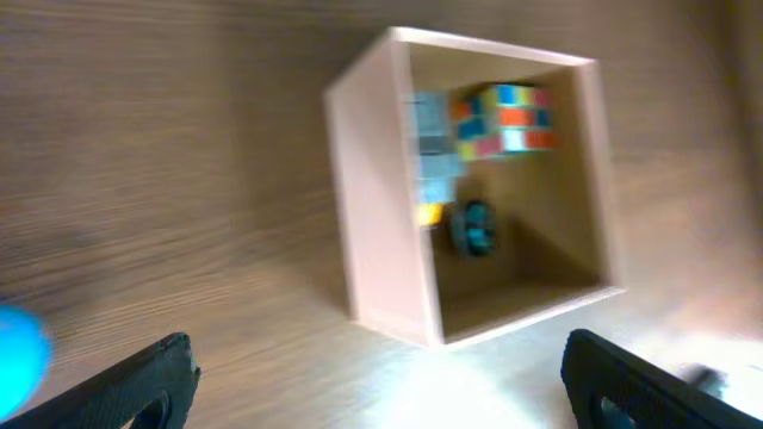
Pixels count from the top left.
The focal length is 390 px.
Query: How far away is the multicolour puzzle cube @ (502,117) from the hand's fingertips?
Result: 0.27 m
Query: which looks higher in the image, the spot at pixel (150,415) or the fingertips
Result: the fingertips
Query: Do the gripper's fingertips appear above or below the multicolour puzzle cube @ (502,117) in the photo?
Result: below
